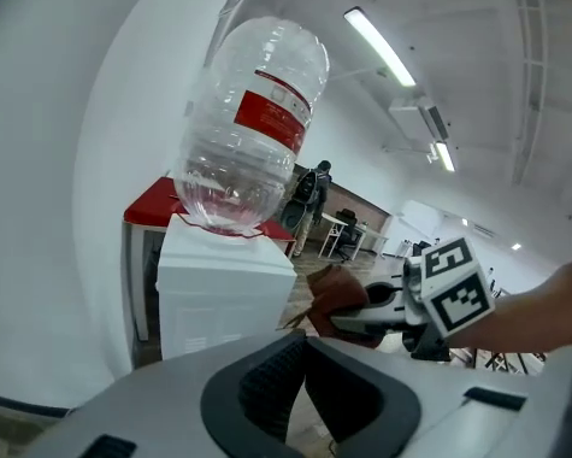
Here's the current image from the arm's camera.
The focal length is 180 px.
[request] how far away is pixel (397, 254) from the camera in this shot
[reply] Around 519.2 cm.
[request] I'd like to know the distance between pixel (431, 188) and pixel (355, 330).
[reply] I get 542.8 cm.
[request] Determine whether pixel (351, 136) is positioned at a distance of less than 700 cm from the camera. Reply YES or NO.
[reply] YES
